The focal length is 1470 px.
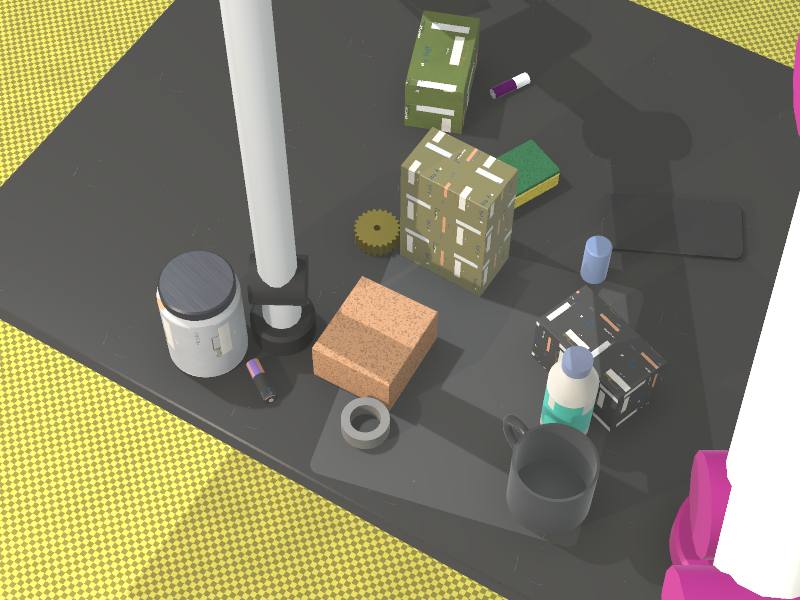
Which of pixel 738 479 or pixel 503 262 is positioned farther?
pixel 503 262

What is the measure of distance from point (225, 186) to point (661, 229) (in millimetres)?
500

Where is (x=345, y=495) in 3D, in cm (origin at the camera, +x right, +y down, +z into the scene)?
(-5.5, 19.7, 148.3)

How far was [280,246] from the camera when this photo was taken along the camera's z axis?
1.42m

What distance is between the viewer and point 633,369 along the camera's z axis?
4.857 ft

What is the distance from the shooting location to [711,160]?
1721 millimetres

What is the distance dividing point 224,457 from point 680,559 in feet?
3.17

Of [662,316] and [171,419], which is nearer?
[662,316]

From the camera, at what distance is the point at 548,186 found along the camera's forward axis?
1688mm

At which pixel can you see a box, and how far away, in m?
(456, 210), 1.513 m

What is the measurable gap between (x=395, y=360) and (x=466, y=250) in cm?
14.6

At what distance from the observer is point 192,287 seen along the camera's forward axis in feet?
4.82

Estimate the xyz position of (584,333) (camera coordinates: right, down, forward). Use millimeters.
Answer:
(189, 34, 1503)

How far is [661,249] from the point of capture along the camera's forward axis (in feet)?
5.38

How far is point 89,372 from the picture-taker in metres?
2.30

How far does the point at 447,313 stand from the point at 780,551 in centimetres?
70.9

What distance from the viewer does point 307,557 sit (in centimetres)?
213.3

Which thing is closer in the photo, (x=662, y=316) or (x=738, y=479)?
(x=738, y=479)
